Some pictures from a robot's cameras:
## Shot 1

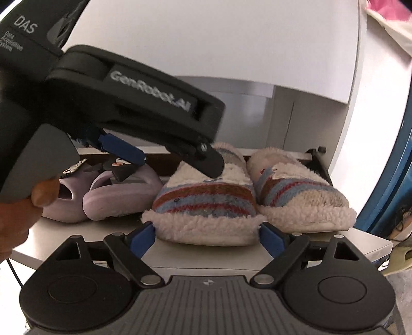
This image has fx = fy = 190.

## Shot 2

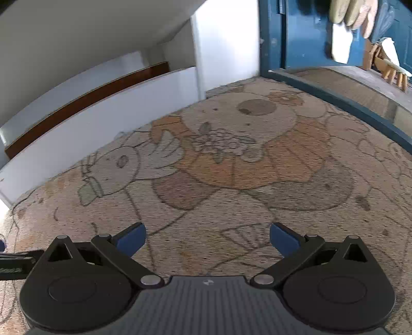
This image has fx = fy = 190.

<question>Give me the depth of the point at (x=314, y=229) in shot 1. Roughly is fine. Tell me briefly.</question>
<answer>Somewhere near 15cm.</answer>
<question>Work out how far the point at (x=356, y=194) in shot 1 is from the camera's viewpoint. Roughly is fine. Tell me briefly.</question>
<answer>35cm, roughly.</answer>
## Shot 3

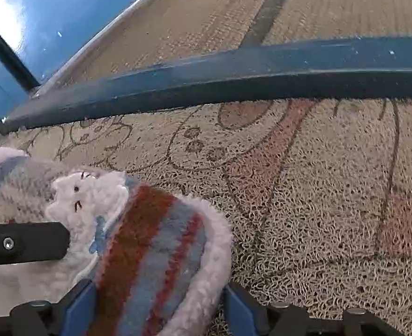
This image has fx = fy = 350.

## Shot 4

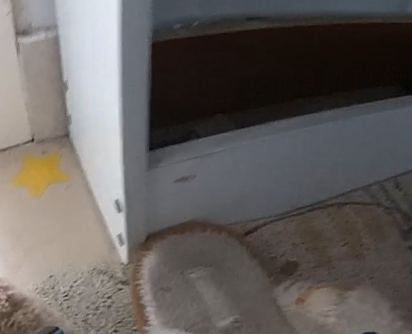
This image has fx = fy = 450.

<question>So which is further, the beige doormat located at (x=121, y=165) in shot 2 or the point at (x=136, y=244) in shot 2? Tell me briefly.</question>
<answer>The beige doormat located at (x=121, y=165) in shot 2.</answer>
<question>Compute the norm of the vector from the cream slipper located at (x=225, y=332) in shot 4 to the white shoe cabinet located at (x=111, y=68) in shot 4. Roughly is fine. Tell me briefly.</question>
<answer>14cm</answer>
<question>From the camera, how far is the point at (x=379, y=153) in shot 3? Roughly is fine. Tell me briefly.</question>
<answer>About 20cm from the camera.</answer>
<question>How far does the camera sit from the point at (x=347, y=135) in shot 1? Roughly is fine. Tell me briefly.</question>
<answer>Around 23cm.</answer>
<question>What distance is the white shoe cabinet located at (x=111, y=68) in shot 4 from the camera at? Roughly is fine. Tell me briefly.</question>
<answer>Maybe 19cm.</answer>
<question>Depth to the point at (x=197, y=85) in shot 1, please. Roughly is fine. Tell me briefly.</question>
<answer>Around 33cm.</answer>
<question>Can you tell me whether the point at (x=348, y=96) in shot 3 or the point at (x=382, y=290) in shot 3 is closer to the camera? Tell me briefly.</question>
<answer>The point at (x=382, y=290) in shot 3 is in front.</answer>
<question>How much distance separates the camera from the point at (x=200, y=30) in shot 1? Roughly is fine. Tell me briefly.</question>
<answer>Maybe 15cm.</answer>
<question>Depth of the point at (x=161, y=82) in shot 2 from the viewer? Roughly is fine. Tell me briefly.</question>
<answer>Around 32cm.</answer>
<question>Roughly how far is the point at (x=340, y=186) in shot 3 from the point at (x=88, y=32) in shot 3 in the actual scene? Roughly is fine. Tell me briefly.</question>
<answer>Straight line: 63cm.</answer>
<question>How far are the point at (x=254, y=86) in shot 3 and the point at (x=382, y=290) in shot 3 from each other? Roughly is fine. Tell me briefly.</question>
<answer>They're about 19cm apart.</answer>
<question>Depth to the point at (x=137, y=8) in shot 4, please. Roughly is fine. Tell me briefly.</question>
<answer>Roughly 16cm.</answer>
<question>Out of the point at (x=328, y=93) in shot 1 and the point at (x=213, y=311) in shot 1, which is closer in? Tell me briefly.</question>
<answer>It looks like the point at (x=213, y=311) in shot 1 is nearer.</answer>
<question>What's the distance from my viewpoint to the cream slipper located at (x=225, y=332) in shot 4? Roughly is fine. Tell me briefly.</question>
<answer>The cream slipper located at (x=225, y=332) in shot 4 sits about 22cm away.</answer>
